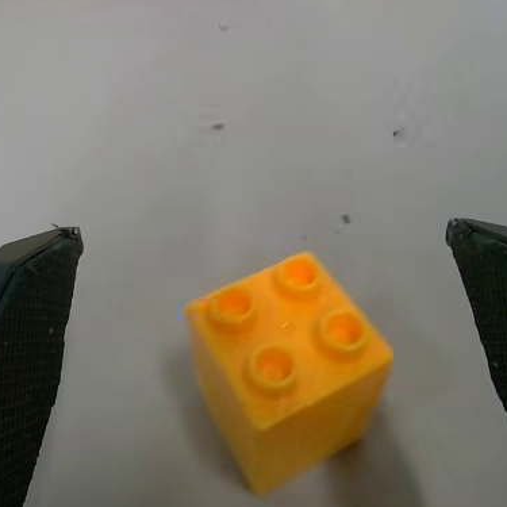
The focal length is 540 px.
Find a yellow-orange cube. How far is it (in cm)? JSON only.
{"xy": [294, 364], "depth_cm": 10.2}
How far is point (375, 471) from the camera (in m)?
0.116
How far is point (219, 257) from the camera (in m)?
0.156
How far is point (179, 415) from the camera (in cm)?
12.2
